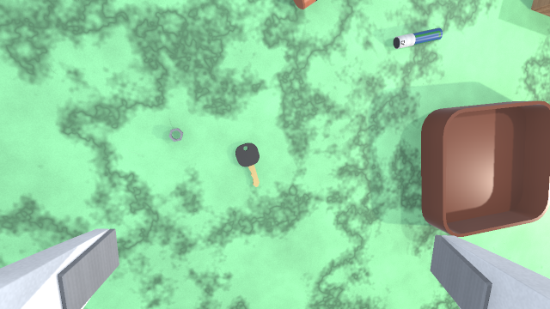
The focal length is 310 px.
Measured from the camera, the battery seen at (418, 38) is 27.0 cm away.
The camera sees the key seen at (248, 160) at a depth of 25.9 cm.
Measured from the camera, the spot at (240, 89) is 25.2 cm away.
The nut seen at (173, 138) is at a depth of 24.0 cm.
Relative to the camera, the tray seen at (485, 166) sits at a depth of 31.6 cm.
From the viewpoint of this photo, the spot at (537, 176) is 31.5 cm away.
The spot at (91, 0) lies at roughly 22.0 cm from the camera.
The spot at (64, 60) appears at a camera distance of 22.1 cm.
